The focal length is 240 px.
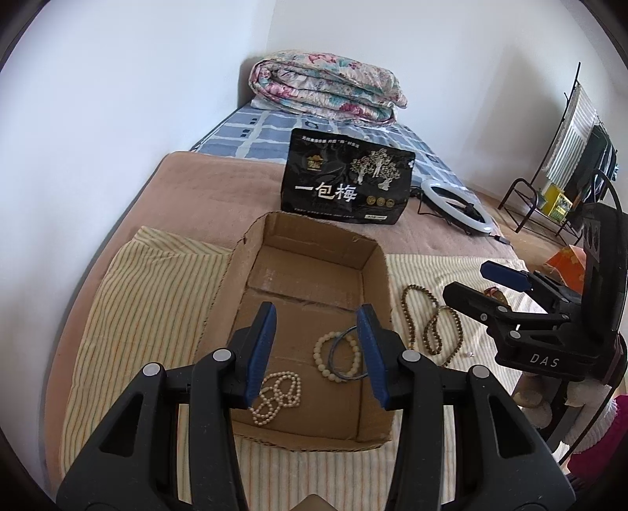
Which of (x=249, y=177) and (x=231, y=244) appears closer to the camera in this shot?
(x=231, y=244)

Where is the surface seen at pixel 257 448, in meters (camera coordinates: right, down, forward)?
(-0.055, 0.193, 0.168)

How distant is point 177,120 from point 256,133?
1.020ft

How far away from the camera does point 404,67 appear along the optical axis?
117.9 cm

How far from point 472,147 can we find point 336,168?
1829 mm

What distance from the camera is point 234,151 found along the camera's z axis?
0.60 meters

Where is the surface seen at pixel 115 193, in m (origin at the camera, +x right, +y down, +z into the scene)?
(-0.346, -0.094, 0.304)

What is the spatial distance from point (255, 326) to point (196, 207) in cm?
35.4

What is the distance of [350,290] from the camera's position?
32.7cm

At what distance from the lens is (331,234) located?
1.080 ft

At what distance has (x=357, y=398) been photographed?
0.22 metres

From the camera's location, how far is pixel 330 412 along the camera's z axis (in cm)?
20.7

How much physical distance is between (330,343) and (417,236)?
31.3 cm

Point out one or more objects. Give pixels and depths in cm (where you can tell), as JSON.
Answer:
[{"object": "pinkish blanket", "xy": [220, 188], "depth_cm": 43.6}, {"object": "pale bead bracelet", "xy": [337, 355]}, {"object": "folded floral quilt", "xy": [325, 86], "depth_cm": 92.0}, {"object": "blue checked sheet", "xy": [255, 133], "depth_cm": 73.5}, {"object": "cardboard box", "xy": [373, 251], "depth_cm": 33.1}, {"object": "white pearl strand", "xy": [276, 397]}]

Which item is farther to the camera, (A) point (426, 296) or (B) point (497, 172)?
(B) point (497, 172)

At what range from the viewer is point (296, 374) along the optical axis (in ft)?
0.76

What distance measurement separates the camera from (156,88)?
1.061 ft

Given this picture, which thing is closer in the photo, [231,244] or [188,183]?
[231,244]
